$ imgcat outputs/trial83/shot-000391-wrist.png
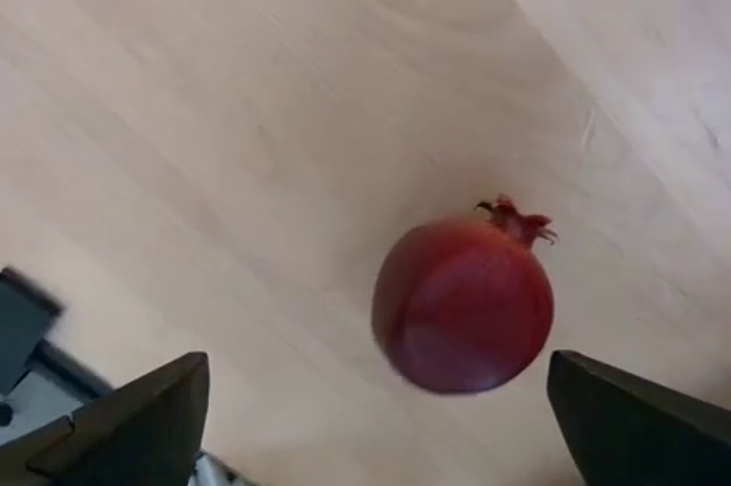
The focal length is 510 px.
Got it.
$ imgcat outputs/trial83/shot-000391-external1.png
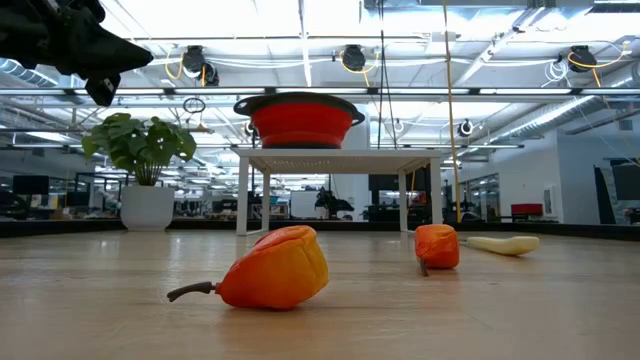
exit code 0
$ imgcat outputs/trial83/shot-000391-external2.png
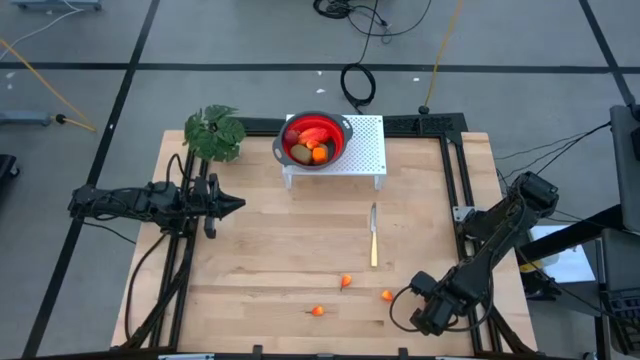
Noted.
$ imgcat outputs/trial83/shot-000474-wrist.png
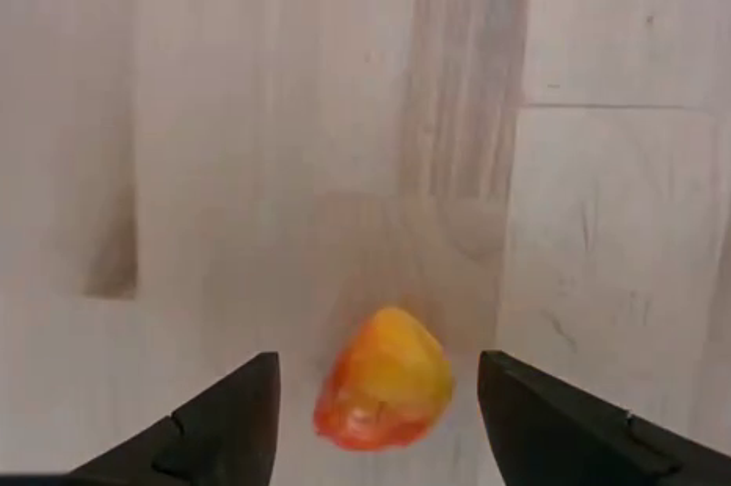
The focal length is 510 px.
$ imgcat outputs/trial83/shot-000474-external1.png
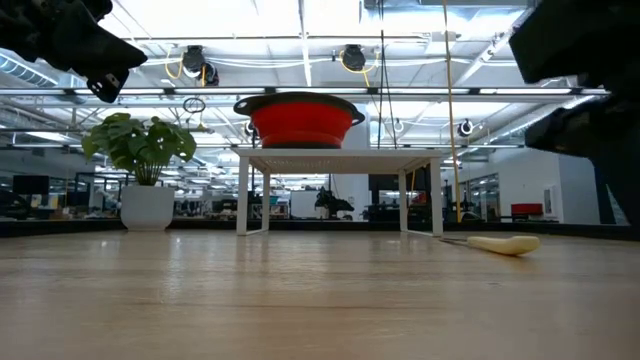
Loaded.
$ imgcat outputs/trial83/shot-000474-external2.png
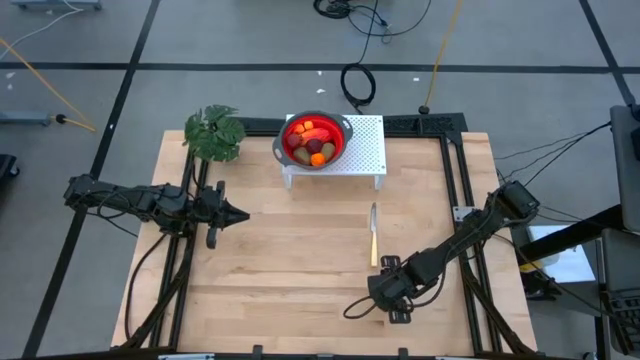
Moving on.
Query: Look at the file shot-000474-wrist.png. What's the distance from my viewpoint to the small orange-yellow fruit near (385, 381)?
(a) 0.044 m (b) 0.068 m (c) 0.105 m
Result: c
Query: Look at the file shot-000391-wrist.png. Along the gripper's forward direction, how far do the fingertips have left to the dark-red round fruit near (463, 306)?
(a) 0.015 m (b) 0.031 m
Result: a
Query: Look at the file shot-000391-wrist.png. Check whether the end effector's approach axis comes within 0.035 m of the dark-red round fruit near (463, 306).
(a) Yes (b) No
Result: a
